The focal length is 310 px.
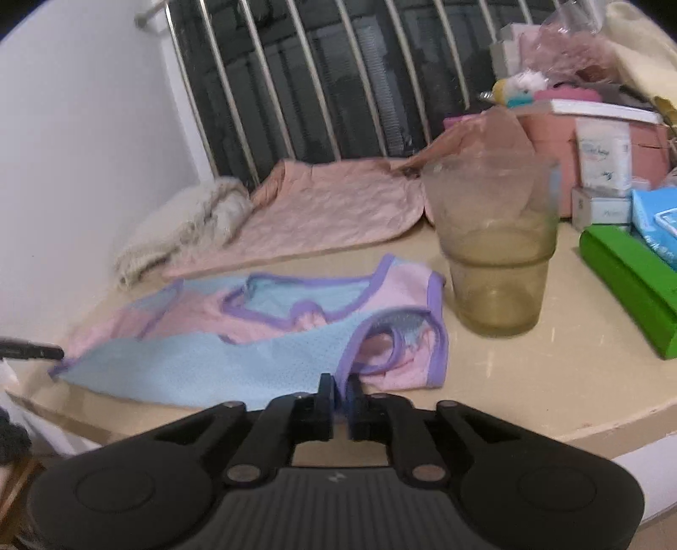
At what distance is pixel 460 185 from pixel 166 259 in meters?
0.619

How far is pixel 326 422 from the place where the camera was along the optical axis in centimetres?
8.9

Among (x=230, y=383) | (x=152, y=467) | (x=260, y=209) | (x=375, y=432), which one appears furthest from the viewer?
(x=260, y=209)

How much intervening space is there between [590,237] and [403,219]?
226 mm

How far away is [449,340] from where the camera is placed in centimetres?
19.6

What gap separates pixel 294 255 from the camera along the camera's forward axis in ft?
1.355

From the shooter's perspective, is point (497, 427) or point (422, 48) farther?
point (422, 48)

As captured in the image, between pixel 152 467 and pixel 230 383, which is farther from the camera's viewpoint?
pixel 230 383

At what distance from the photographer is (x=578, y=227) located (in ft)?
0.896

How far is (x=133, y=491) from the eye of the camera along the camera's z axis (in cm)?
4.2

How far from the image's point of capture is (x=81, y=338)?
40.1 cm

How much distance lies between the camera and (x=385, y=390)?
161 mm

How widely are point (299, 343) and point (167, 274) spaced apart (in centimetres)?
45.8

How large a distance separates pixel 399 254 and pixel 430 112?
64.5 centimetres

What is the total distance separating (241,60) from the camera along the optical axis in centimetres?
73.4

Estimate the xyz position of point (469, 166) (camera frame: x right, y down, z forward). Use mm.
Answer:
(84, -92, 178)

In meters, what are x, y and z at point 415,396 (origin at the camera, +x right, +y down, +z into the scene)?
(0.041, 0.048, 0.161)
